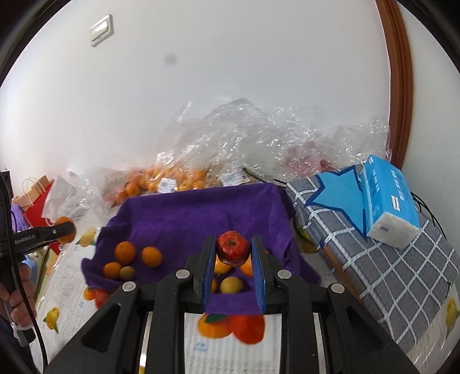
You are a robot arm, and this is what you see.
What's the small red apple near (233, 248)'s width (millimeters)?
Around 24 mm, I'd say.
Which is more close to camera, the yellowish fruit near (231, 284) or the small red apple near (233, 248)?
Should be the small red apple.
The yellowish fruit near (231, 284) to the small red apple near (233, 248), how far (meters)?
Close to 0.112 m.
